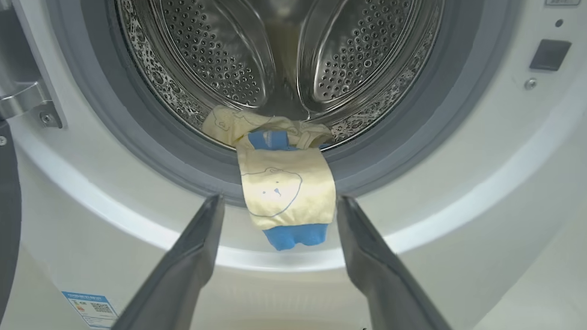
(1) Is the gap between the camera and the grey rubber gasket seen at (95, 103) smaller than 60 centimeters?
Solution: yes
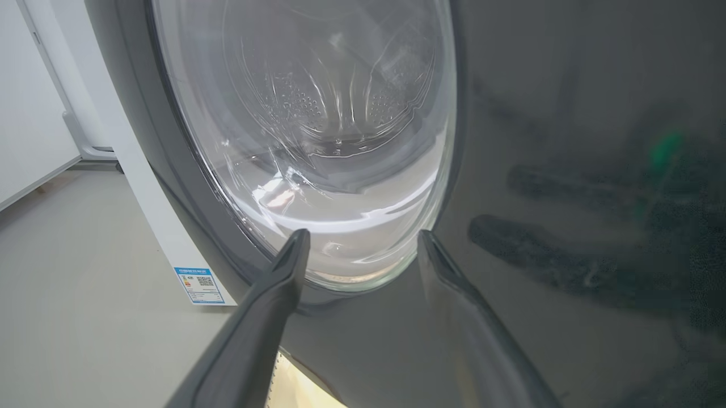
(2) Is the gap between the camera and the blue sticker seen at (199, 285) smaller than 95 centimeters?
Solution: yes
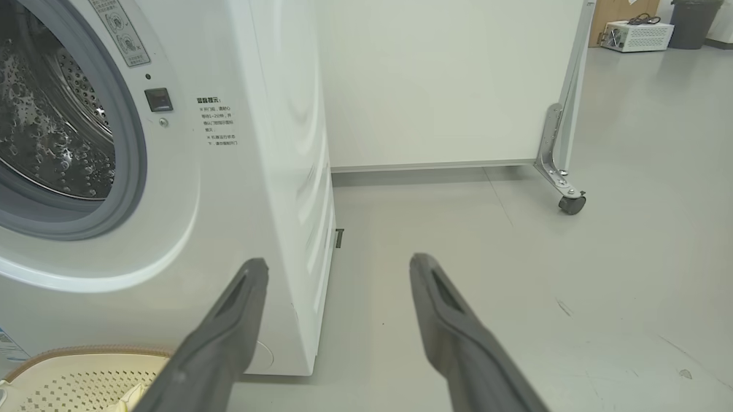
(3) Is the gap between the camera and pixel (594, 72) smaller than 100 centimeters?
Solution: no
